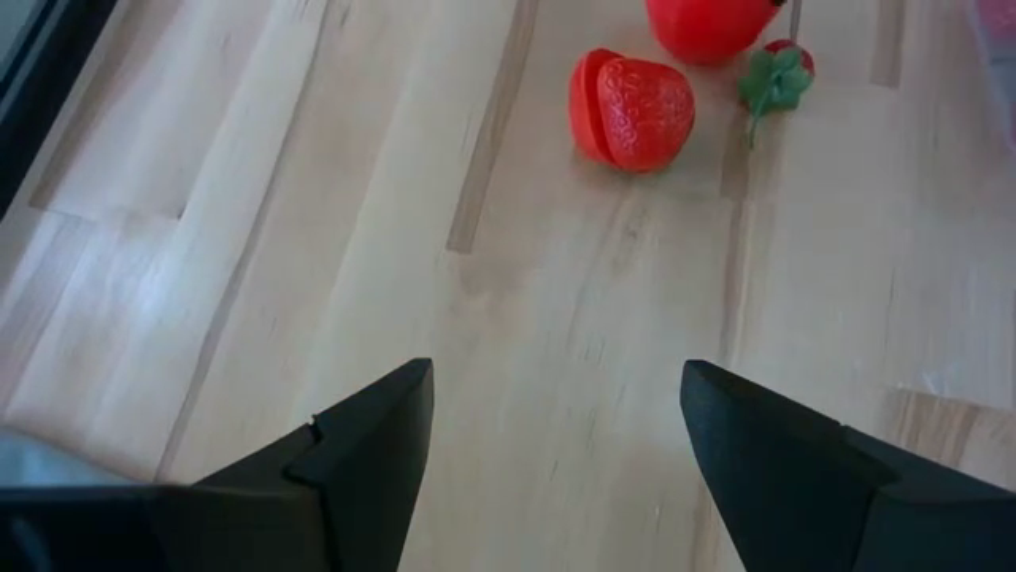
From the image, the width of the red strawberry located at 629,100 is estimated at 0.049 meters.
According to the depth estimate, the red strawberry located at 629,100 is 0.190 meters from the camera.
